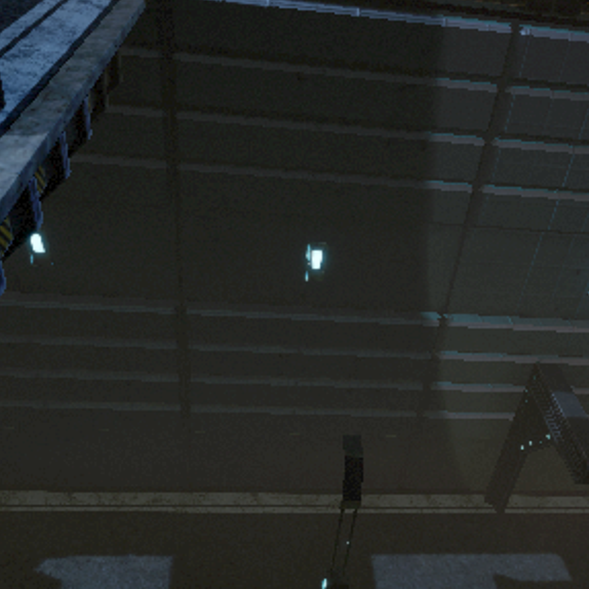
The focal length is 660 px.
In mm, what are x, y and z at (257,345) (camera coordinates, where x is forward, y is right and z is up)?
(15505, -826, -1311)

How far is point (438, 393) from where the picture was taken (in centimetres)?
1626

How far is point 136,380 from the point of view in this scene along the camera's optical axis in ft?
51.6

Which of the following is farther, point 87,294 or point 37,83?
point 87,294

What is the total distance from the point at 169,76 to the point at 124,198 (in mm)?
2349

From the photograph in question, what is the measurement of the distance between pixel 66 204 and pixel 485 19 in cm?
851

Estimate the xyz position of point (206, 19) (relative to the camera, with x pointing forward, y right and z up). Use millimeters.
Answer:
(12066, -1392, 4355)

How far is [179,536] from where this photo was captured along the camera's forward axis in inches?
647

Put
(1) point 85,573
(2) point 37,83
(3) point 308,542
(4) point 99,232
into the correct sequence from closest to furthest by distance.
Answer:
1. (2) point 37,83
2. (4) point 99,232
3. (1) point 85,573
4. (3) point 308,542

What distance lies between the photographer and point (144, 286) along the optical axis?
580 inches

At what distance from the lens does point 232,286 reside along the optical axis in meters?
14.8

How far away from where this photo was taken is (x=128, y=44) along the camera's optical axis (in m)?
12.4

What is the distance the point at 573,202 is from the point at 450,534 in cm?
914

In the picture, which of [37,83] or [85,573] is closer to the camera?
[37,83]

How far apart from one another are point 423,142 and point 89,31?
688 cm

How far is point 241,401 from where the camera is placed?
16.2 m

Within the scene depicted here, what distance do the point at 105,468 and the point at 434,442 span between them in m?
8.92

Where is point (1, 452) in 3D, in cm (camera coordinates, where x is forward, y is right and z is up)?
(1699, -752, -419)

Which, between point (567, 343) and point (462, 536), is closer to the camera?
point (567, 343)

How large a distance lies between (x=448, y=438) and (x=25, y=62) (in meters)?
13.9

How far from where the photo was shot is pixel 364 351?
15625 mm

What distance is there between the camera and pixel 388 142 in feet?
43.1

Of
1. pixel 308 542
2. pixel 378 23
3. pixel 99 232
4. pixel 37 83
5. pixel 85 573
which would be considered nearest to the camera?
pixel 37 83
